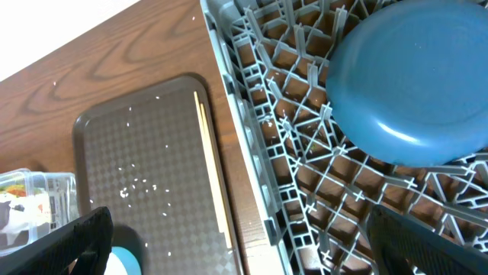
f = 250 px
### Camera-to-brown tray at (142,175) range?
From the look of it, the brown tray is 45.1 cm from the camera.

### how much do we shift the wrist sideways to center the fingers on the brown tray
Measured sideways from the fingers, the position of the brown tray is 18.2 cm left.

